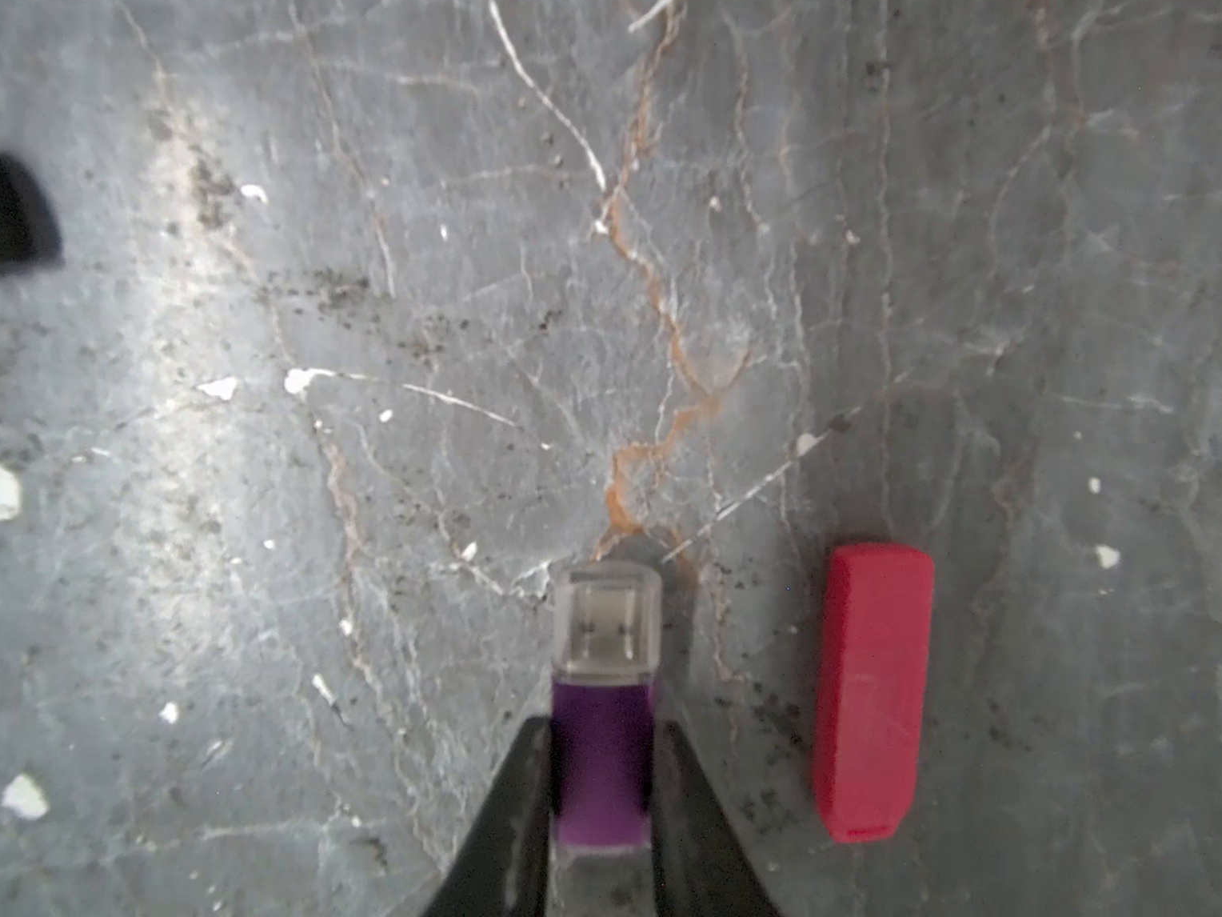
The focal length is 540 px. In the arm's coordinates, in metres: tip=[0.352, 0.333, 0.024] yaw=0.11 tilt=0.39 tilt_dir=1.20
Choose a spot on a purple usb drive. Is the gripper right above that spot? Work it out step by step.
Purple usb drive: pixel (608, 811)
Going straight down, the gripper lands at: (614, 746)
Error right in the image ≈ -0.002 m
Error up in the image ≈ -0.004 m
Image right, in the arm's axes = (cos(yaw), sin(yaw)) = (cos(0.11), sin(0.11)) = (0.994, 0.110)
Image up, in the arm's axes = (-sin(yaw), cos(yaw)) = (-0.110, 0.994)
Move = error right × image right + error up × image up = -0.002 × (0.994, 0.110) + (-0.004) × (-0.110, 0.994) = (-0.002, -0.004) m
Target = tip + move = (0.352, 0.333) + (-0.002, -0.004) = (0.350, 0.329) m
Length of the move = √((-0.002)² + (-0.004)²) = 0.004 m
Lined up (within 0.02 m)? 0.004 < 0.02, so yes
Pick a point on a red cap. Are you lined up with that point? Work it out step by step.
Red cap: pixel (880, 574)
Going straight down, the gripper lands at: (614, 746)
Error right in the image ≈ 0.052 m
Error up in the image ≈ 0.025 m
Image right, in the arm's axes = (cos(yaw), sin(yaw)) = (cos(0.11), sin(0.11)) = (0.994, 0.110)
Image up, in the arm's axes = (-sin(yaw), cos(yaw)) = (-0.110, 0.994)
Move = error right × image right + error up × image up = 0.052 × (0.994, 0.110) + 0.025 × (-0.110, 0.994) = (0.049, 0.031) m
Target = tip + move = (0.352, 0.333) + (0.049, 0.031) = (0.401, 0.364) m
Length of the move = √(0.049² + 0.031²) = 0.058 m
Lined up (within 0.02 m)? 0.058 ≥ 0.02, so no
